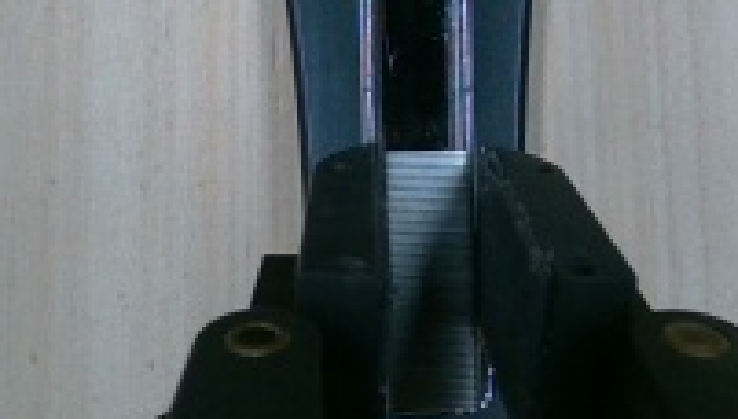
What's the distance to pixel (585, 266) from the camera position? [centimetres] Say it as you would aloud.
Eight centimetres.

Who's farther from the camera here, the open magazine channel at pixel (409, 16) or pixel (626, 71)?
Pixel (626, 71).

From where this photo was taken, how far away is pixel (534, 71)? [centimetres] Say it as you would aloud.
Sixteen centimetres.

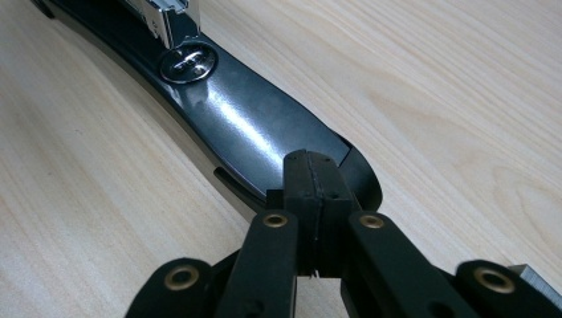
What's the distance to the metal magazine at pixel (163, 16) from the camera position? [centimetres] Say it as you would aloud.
Twelve centimetres.

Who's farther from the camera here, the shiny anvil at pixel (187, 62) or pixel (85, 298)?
The shiny anvil at pixel (187, 62).

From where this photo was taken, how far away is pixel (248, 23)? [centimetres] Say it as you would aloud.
Eighteen centimetres.

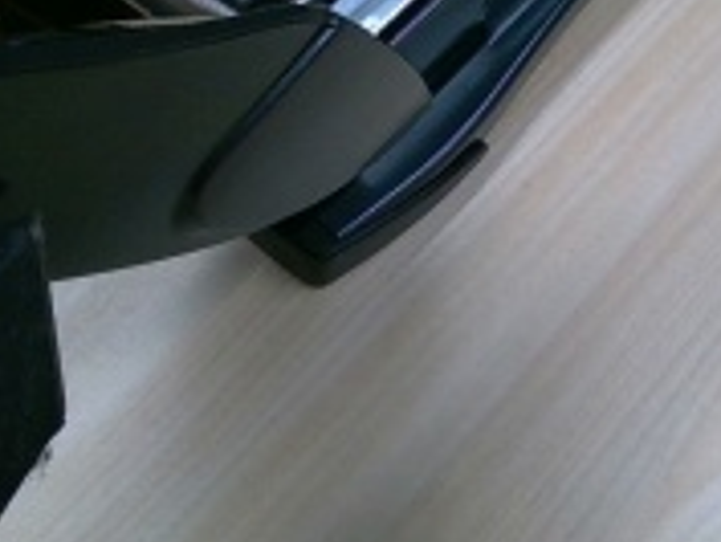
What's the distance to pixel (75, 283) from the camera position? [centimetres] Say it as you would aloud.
Nineteen centimetres.

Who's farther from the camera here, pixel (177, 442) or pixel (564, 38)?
Pixel (564, 38).

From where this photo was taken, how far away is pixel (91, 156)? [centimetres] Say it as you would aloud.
Eight centimetres.

